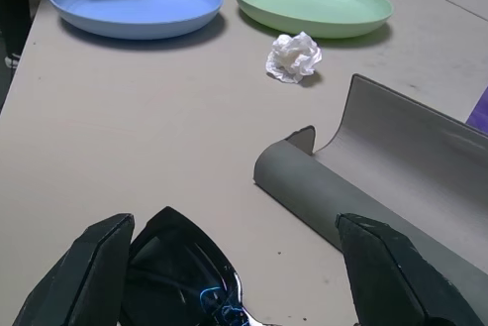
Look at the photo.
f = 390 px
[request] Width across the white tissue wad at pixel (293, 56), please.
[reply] The breadth of the white tissue wad at pixel (293, 56) is about 1.6 inches.
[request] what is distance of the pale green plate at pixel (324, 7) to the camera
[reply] The scene depth at the pale green plate at pixel (324, 7) is 19.8 inches.
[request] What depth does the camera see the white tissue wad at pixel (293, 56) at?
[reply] The white tissue wad at pixel (293, 56) lies at roughly 13.4 inches from the camera.
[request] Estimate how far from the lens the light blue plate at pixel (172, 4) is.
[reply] The camera is separated from the light blue plate at pixel (172, 4) by 18.7 inches.
